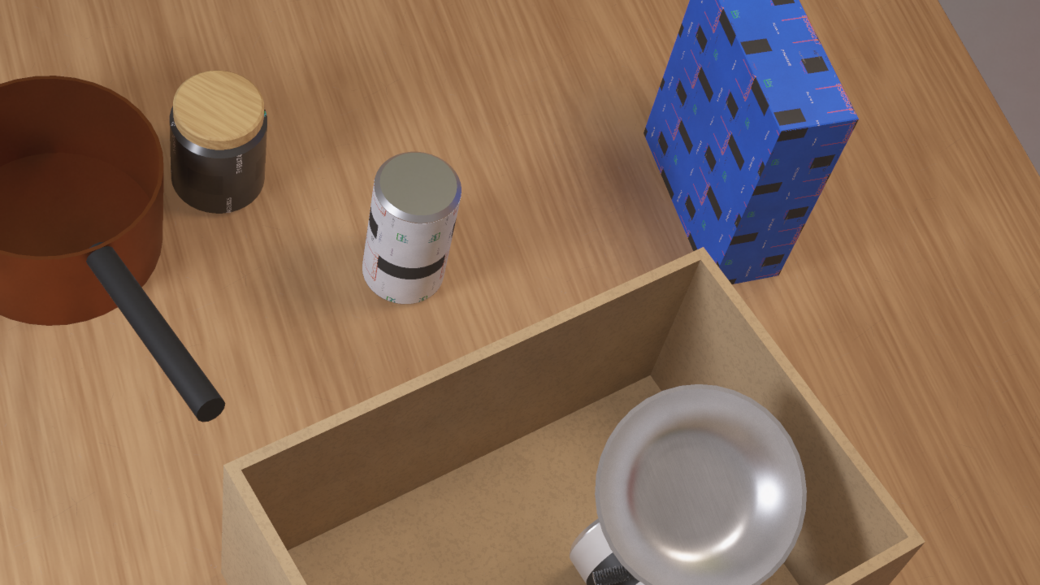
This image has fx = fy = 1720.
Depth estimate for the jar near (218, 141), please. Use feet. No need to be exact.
Around 4 ft
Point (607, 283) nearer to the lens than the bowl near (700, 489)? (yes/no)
No
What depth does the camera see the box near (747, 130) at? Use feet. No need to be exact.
Around 4 ft
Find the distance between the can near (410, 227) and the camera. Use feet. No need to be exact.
Around 4 ft
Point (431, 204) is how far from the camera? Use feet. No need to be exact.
Around 4 ft
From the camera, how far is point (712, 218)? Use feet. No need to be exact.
Around 5 ft
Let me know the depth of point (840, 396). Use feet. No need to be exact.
Around 5 ft
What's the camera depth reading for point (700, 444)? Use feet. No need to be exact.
Around 4 ft
